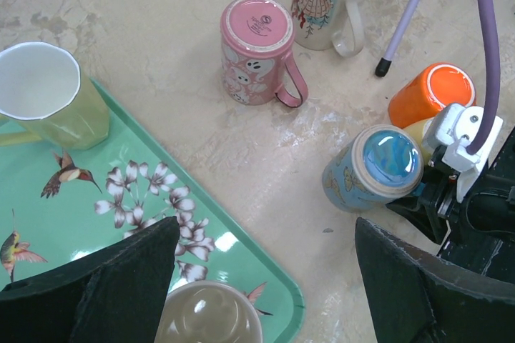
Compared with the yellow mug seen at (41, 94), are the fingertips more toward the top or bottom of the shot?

The fingertips are closer to the bottom edge than the yellow mug seen at (41, 94).

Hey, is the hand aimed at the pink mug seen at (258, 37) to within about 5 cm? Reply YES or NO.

YES.

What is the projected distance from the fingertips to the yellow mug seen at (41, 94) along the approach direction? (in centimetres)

About 18.3 cm, forward only.

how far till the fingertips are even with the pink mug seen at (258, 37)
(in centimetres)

The pink mug seen at (258, 37): 26.1 cm.

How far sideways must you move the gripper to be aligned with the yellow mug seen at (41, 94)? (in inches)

Just about 9.2 in to the left.

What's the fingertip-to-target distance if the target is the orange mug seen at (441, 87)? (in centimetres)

approx 35.8 cm

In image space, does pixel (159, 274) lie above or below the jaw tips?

In the picture, pixel (159, 274) is below the jaw tips.

